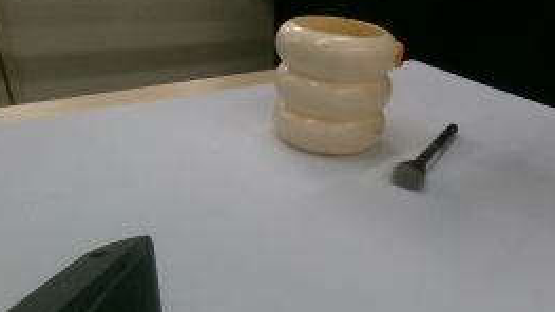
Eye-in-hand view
Does the cream ribbed holder seen at column 332, row 85 have a width larger than 4.8 centimetres?
=> yes
